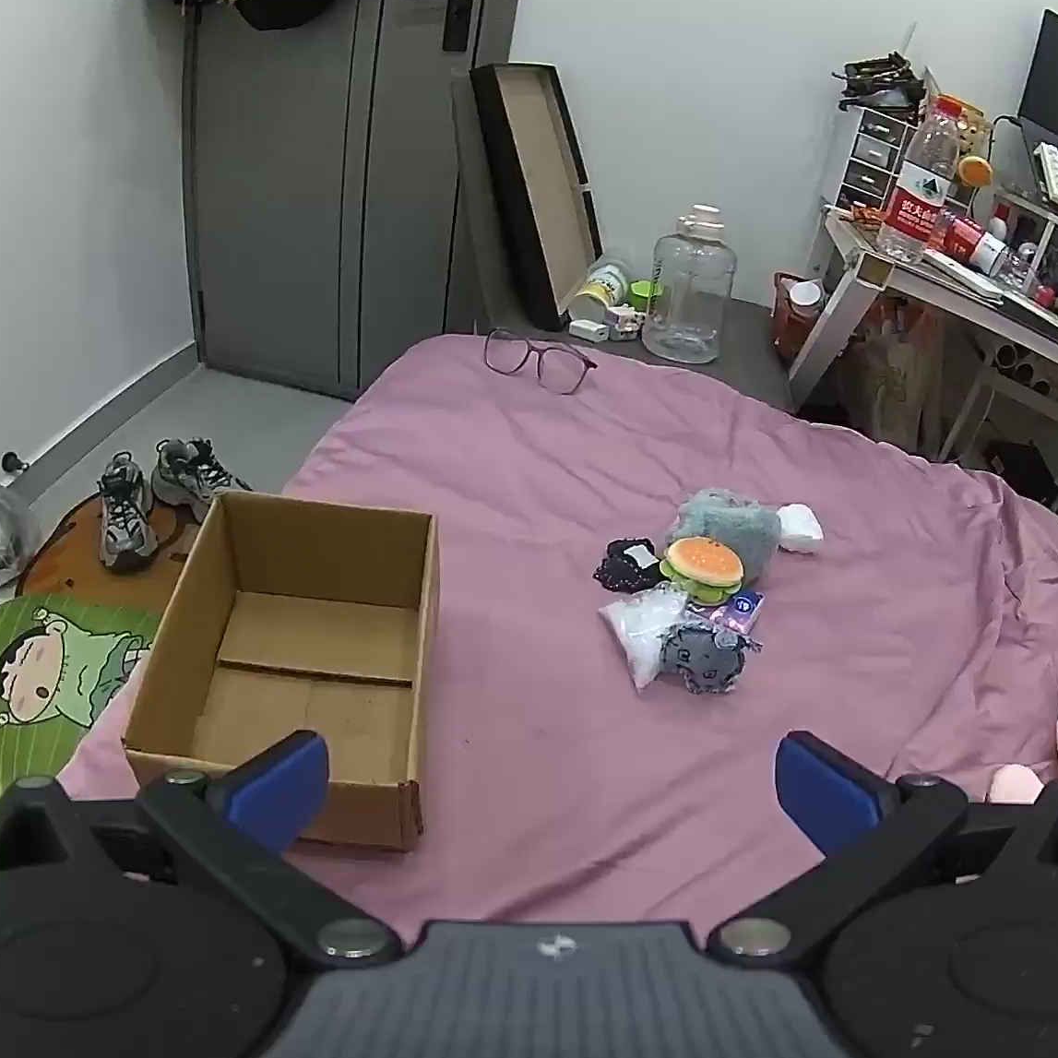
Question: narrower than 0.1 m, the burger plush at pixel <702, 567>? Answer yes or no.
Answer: yes

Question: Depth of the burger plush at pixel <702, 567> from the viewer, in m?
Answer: Somewhere near 0.50 m.

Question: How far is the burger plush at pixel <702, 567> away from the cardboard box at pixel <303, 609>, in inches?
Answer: Straight line: 12 in.

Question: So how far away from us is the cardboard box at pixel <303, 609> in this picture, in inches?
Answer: It's about 19 in away.

